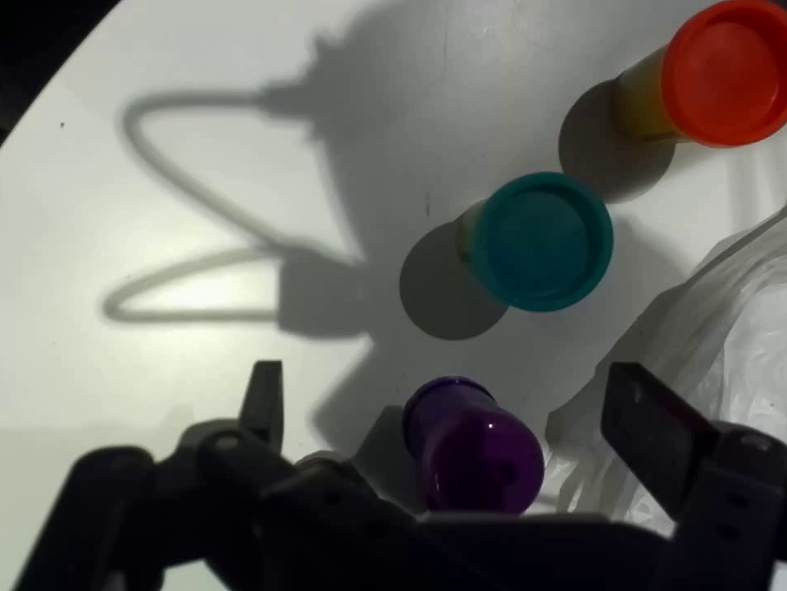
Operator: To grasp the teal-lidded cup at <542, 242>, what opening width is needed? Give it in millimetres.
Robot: 51
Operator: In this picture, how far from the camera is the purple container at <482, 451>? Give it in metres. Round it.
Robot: 0.22
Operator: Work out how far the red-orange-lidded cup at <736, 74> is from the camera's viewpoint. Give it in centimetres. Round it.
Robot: 22
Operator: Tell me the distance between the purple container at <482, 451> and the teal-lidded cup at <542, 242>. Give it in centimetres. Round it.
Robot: 8
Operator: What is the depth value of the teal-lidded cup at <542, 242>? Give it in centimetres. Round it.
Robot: 22
